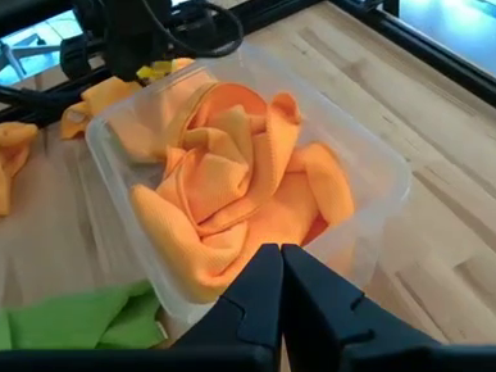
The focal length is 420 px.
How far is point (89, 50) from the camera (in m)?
0.466
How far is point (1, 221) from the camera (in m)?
0.555
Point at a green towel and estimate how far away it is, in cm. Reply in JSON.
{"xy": [101, 318], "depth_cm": 38.8}
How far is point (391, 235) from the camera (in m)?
0.420
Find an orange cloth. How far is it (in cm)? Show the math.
Location: (250, 191)
Edges: (142, 223), (299, 128)
Span in pixels = √((299 − 142)² + (223 − 128)²) = 184 px
Real span ≈ 14.2 cm
Distance = focal length × real span ÷ span in pixels = 420 × 14.2 ÷ 184 = 32.4 cm
